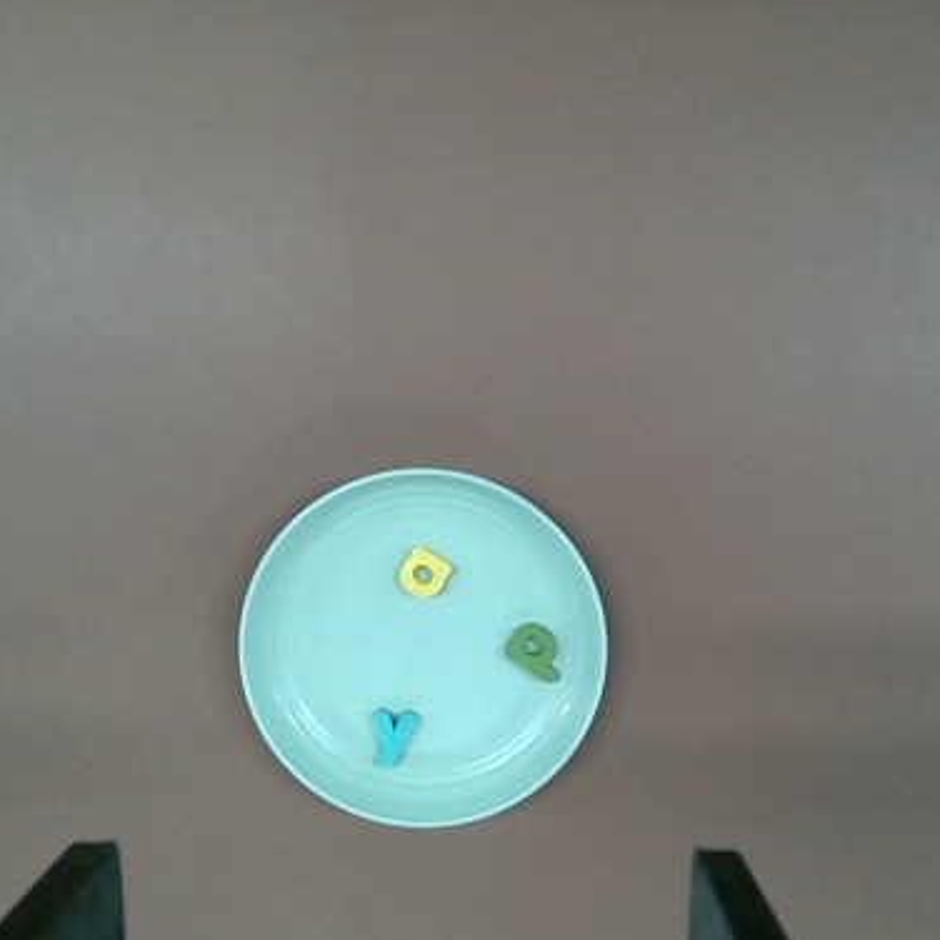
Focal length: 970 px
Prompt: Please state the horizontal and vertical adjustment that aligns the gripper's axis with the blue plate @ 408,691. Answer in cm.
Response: 2.5 cm left, 8.1 cm down

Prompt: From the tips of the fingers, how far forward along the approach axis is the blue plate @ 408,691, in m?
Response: 0.375 m

